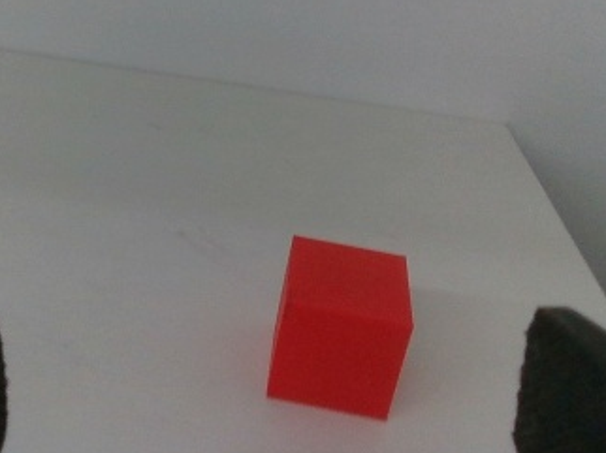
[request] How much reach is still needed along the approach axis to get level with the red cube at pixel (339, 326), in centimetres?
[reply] 18.3 centimetres
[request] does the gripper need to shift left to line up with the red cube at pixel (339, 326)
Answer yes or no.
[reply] no
